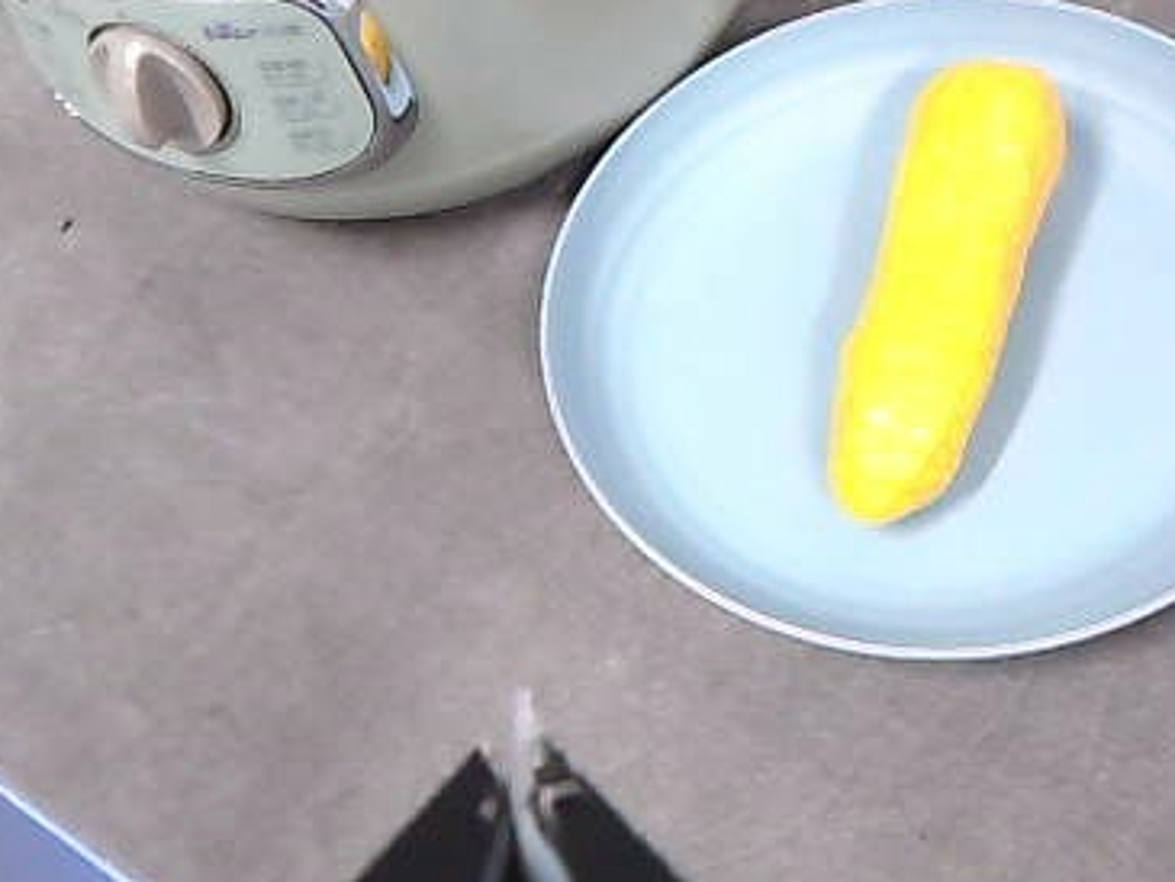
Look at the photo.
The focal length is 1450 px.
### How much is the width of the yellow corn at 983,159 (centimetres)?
Best guess: 3.3 centimetres.

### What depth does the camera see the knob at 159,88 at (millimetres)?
It's roughly 373 millimetres from the lens.

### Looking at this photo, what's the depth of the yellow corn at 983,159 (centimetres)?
Looks like 36.4 centimetres.

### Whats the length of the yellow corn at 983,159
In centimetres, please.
Roughly 12.5 centimetres.

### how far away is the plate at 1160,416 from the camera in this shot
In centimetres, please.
36.2 centimetres from the camera.

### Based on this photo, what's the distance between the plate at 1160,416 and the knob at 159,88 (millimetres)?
It's about 266 millimetres.

